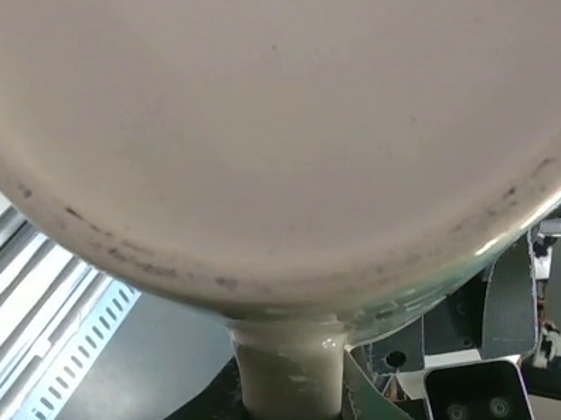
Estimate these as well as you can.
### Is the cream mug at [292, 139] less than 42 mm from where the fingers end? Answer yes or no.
No.

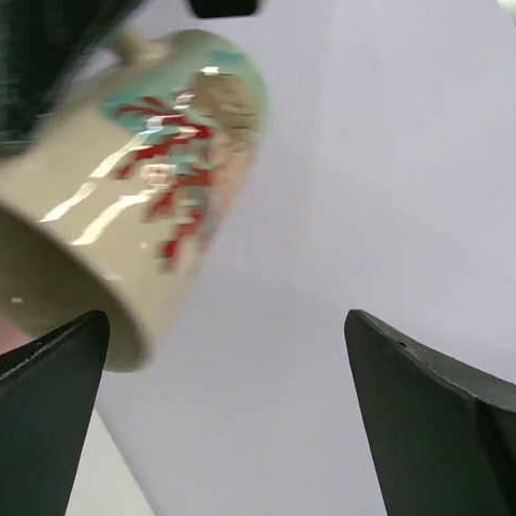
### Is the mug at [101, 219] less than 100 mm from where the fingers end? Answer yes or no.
Yes.

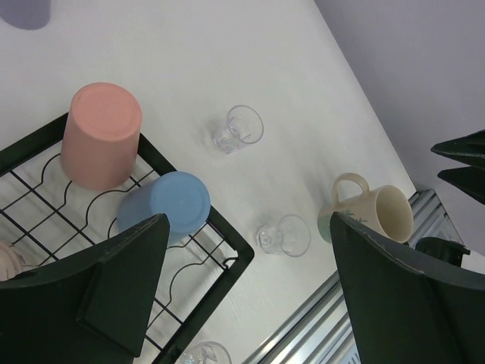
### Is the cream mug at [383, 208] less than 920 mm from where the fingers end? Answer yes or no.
Yes.

